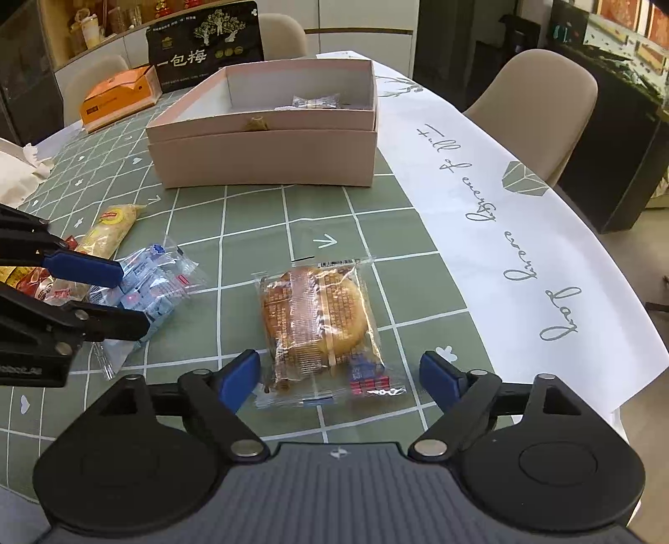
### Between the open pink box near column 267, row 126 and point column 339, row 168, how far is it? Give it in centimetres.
6.7 centimetres

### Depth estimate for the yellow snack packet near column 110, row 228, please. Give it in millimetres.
203 millimetres

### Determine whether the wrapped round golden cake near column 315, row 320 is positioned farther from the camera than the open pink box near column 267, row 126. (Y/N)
N

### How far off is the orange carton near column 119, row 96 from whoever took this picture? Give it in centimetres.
38.7 centimetres

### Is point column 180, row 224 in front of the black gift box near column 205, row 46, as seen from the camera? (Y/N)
Y

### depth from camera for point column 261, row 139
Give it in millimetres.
221 millimetres

